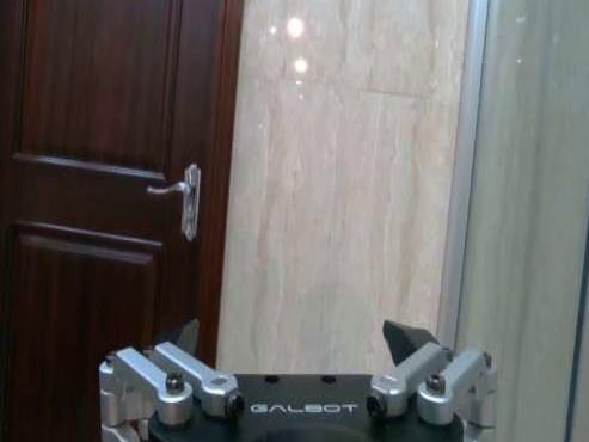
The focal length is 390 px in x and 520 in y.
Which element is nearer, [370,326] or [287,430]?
[287,430]

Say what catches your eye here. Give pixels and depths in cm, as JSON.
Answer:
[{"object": "door handle", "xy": [185, 189], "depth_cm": 100.2}]

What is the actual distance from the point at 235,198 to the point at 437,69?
1.697 feet

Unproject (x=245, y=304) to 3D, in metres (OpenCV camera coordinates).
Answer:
(-0.118, 0.148, 0.924)

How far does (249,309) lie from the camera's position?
0.924 metres

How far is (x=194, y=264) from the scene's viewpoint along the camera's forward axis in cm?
102.2

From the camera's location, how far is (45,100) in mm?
1008

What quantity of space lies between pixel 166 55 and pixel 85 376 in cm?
69.9

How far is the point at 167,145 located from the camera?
1.010 m

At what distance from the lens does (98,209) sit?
1021 millimetres

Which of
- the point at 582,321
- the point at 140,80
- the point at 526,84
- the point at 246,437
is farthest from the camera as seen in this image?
the point at 140,80

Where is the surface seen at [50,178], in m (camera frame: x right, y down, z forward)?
(-0.672, -0.087, 1.018)

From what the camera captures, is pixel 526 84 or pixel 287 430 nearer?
pixel 287 430

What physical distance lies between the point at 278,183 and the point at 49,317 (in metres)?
0.709

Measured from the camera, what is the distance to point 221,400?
0.133 meters

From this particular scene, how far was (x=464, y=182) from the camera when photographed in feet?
2.875

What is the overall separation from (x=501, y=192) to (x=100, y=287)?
1.007 metres

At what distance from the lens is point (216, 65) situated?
891 mm
